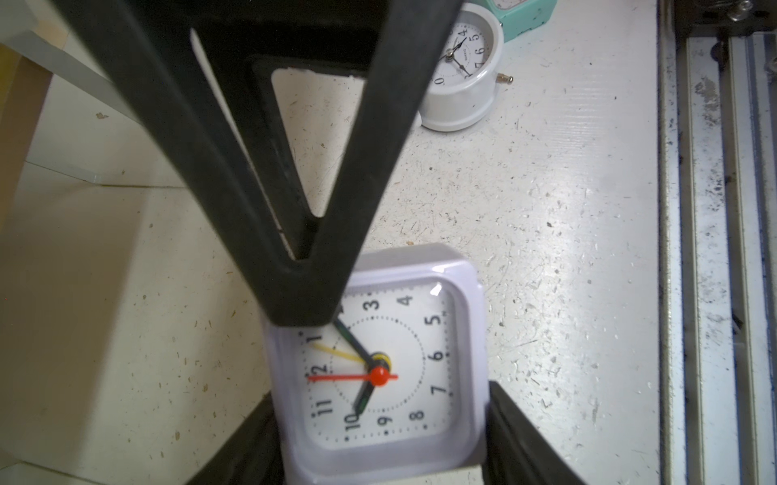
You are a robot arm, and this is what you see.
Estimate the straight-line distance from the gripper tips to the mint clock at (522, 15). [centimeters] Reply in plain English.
Measured at the fingertips, my distance to the mint clock at (522, 15) is 30.2 cm.

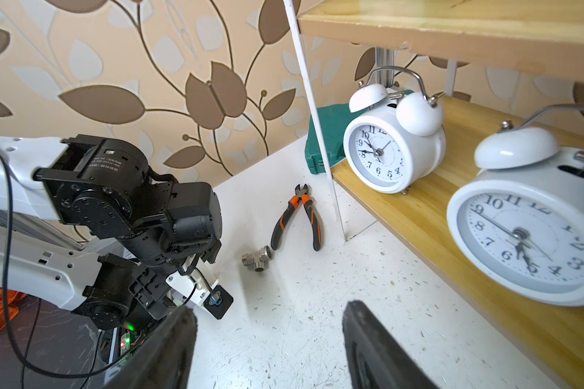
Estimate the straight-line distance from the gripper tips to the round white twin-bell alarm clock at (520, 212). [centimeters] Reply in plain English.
Measured at the fingertips, my distance to the round white twin-bell alarm clock at (520, 212) is 16.9 cm.

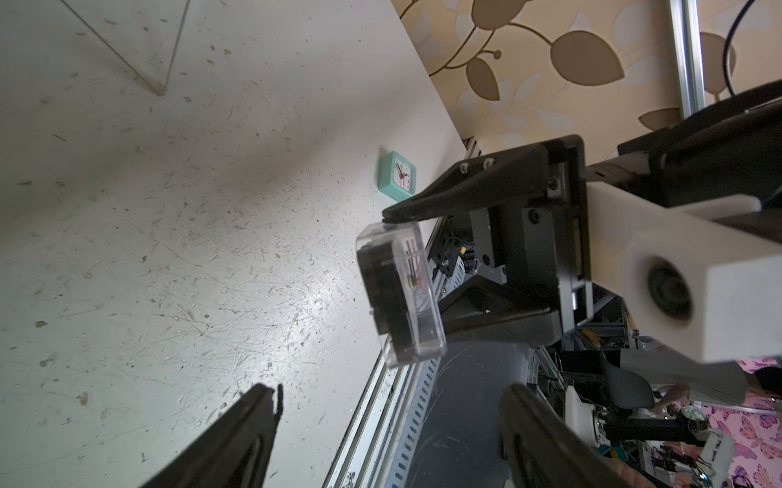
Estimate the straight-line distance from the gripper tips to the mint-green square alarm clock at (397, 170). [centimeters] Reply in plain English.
Measured at the fingertips, my distance to the mint-green square alarm clock at (397, 170) is 37.5 cm.

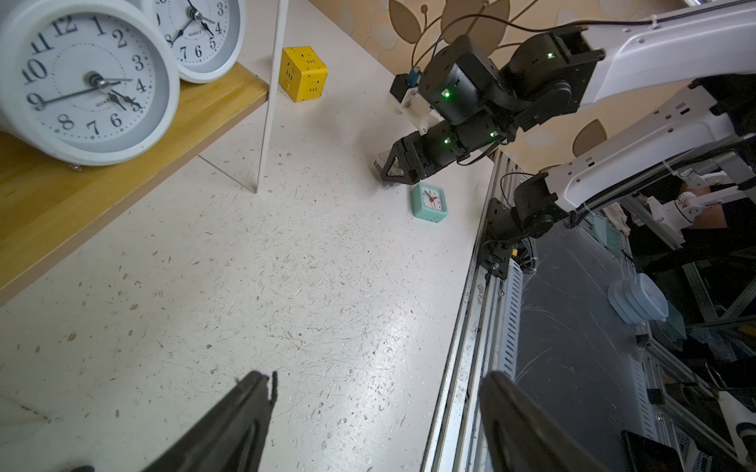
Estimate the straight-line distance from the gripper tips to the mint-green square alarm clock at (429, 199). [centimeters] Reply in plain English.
Measured at the fingertips, my distance to the mint-green square alarm clock at (429, 199) is 42.2 cm.

